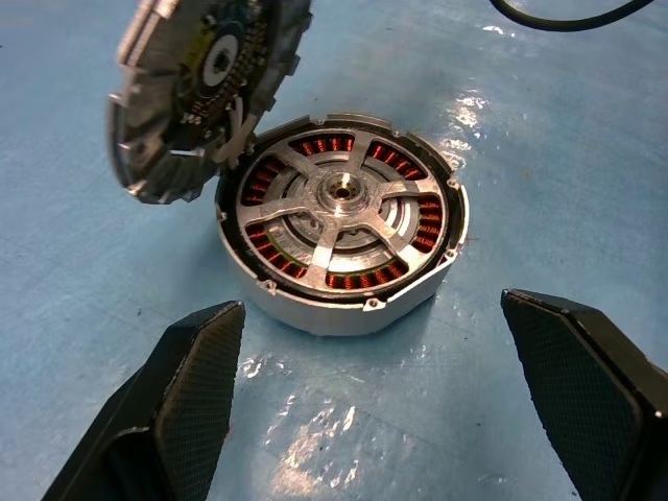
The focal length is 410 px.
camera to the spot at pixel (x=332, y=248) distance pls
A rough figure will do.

Roughly 6 inches.

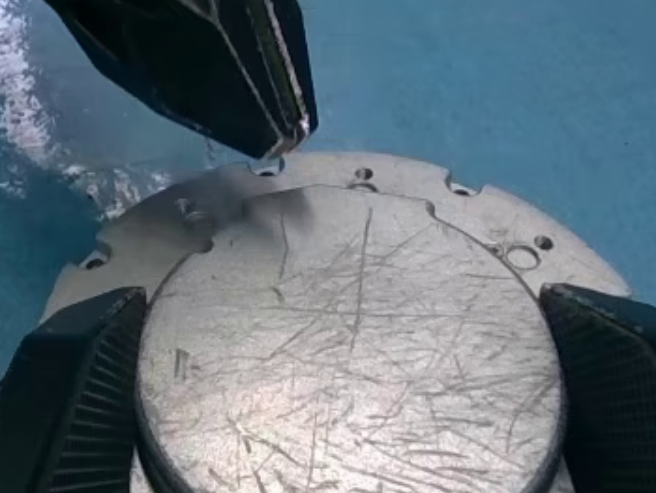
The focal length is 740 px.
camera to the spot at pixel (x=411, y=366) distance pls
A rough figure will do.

Roughly 4 inches.

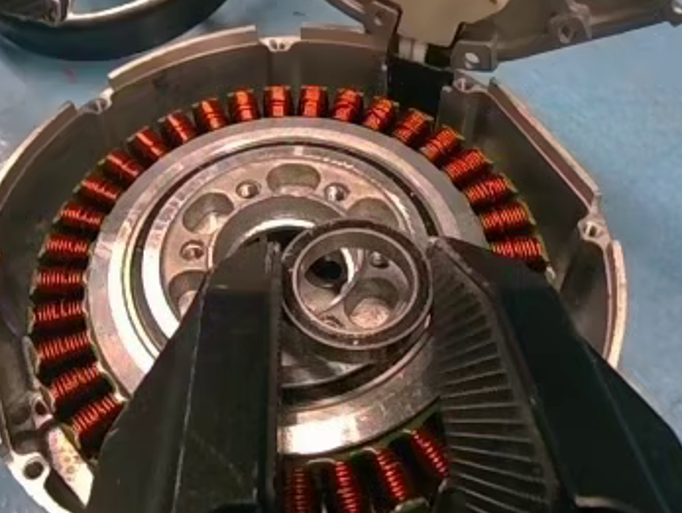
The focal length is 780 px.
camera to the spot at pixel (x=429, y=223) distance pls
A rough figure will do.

Roughly 5 inches.

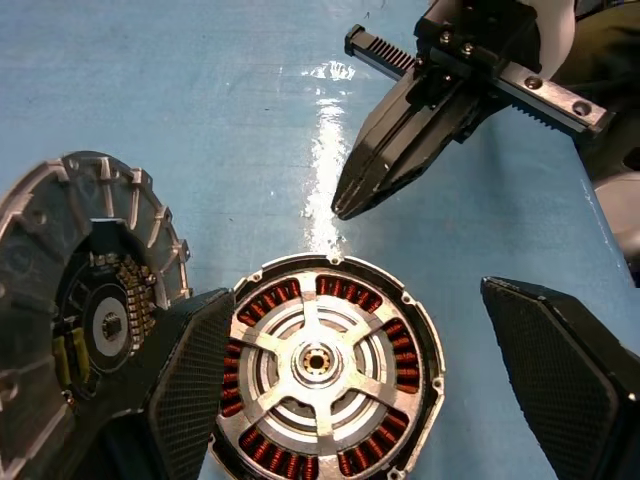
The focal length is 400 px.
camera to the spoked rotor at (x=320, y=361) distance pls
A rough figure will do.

Roughly 6 inches.

